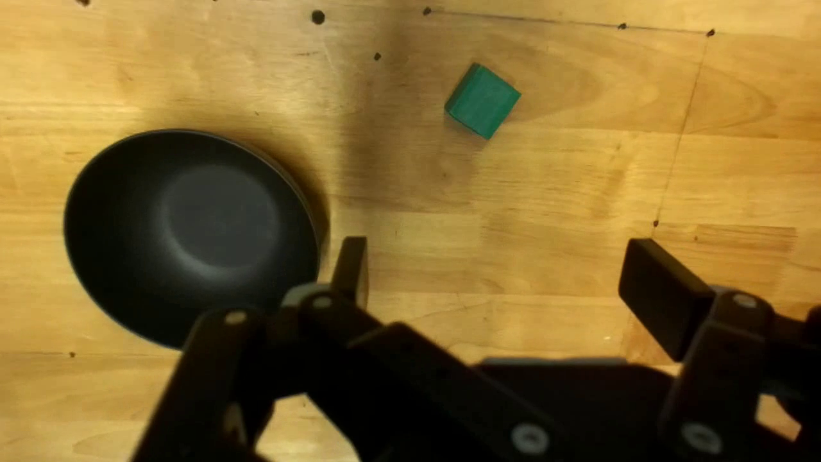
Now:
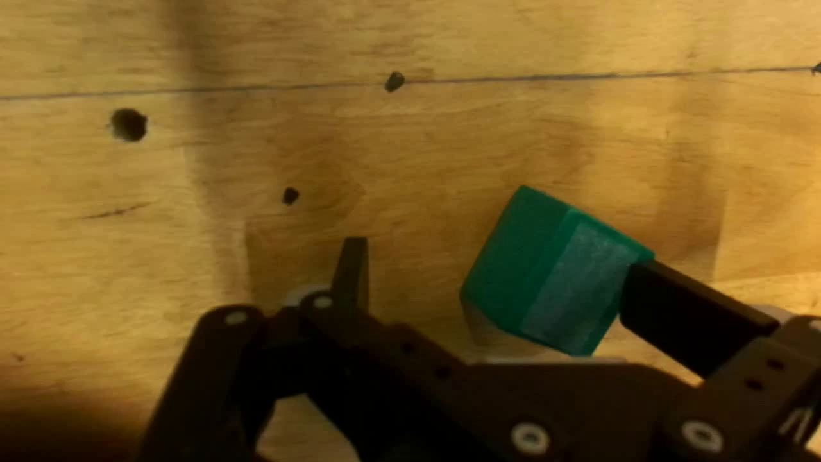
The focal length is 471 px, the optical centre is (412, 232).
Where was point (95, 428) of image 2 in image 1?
[281, 151]
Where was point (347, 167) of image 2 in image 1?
[402, 46]
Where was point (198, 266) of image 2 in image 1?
[334, 83]
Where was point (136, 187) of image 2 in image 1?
[315, 44]
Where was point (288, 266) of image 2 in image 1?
[371, 89]
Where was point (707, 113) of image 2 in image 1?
[566, 42]
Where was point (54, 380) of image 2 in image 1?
[269, 125]
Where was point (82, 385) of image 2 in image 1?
[279, 130]
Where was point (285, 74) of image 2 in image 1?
[382, 2]
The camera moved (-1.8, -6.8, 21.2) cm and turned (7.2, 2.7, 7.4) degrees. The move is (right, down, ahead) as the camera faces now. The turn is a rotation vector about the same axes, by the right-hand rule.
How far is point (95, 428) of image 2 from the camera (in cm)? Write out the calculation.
Match in image 1: (281, 151)
Lens distortion: small
Corrected for the turn = (281, 151) rotated by (-7.2, -2.7, -7.4) degrees = (253, 229)
Parallax in y = 229 − 428 = -199 px
Pixels from centre = 229 − 232 = -3 px
Depth = (focal length × move down − pixels from centre × move ahead) ÷ parallax = (471 × (-6.8) − (-3) × 21.2) ÷ (-199) = (-3202.8 − (-63.6)) ÷ (-199) = -3139.2 ÷ (-199) = 15.8 cm
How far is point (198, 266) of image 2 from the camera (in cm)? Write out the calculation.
Match in image 1: (334, 83)
Lens distortion: small
Corrected for the turn = (334, 83) rotated by (-7.2, -2.7, -7.4) degrees = (299, 157)
Parallax in y = 157 − 266 = -109 px
Pixels from centre = 157 − 232 = -75 px
Depth = (focal length × move down − pixels from centre × move ahead) ÷ parallax = (471 × (-6.8) − (-75) × 21.2) ÷ (-109) = (-3202.8 − (-1590)) ÷ (-109) = -1612.8 ÷ (-109) = 14.8 cm
